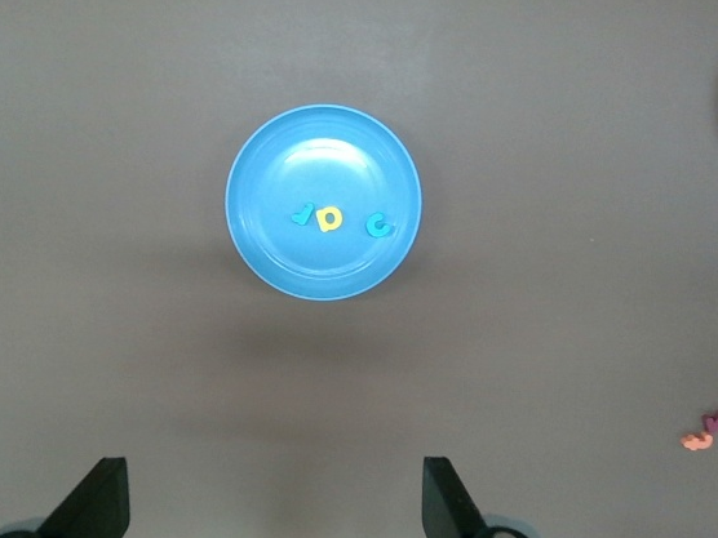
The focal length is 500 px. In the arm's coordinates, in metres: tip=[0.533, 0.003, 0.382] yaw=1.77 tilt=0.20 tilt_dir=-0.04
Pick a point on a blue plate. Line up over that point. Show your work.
Blue plate: at (323, 199)
Where the gripper would land: (315, 238)
Error right in the image ≈ 0.009 m
Error up in the image ≈ 0.041 m
Image right, in the arm's axes = (cos(yaw), sin(yaw)) = (cos(1.77), sin(1.77)) = (-0.198, 0.980)
Image up, in the arm's axes = (-sin(yaw), cos(yaw)) = (-0.980, -0.198)
Move = error right · image right + error up · image up = 0.009 · (-0.198, 0.980) + 0.041 · (-0.980, -0.198) = (-0.042, 0.001) m
Goal = tip + move = (0.533, 0.003) + (-0.042, 0.001) = (0.491, 0.004) m
Length of the move = √((-0.042)² + 0.001²) = 0.042 m
Lined up already (within 0.02 m)? 0.042 ≥ 0.02, so no
